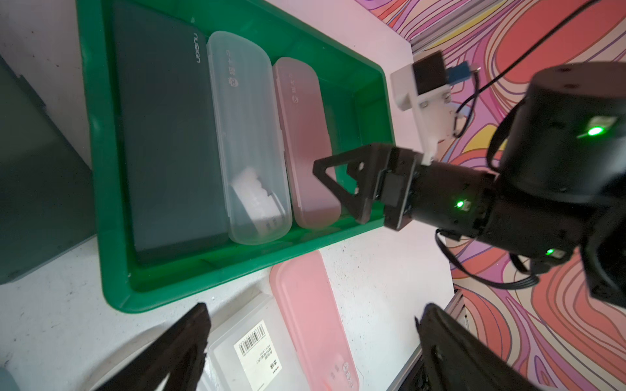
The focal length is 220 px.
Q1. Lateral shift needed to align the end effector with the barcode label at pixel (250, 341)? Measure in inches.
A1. It comes to 2.4 in to the left.

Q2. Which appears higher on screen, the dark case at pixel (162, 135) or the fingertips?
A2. In the photo, the dark case at pixel (162, 135) appears higher than the fingertips.

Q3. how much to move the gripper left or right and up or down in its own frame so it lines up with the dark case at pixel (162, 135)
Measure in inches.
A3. To line the gripper up with the dark case at pixel (162, 135) in its own frame, it should move 4.8 in to the left and 1.8 in up.

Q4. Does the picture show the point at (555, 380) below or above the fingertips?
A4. The point at (555, 380) appears below the fingertips in the picture.

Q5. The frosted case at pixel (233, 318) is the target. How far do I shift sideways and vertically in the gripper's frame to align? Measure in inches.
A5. Move the gripper 3.2 in to the left and 4.6 in down.

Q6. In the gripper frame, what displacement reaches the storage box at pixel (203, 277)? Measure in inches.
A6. The TCP reaches the storage box at pixel (203, 277) after a tool-frame translation of 3.1 in to the left, 1.3 in down and 2.0 in forward.

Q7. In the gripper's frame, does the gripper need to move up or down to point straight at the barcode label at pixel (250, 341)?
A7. Move down.

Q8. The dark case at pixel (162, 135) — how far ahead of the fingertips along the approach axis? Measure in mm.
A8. Looks like 116 mm.

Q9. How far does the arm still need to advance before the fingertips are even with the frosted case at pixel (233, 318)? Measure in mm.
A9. The frosted case at pixel (233, 318): 80 mm.

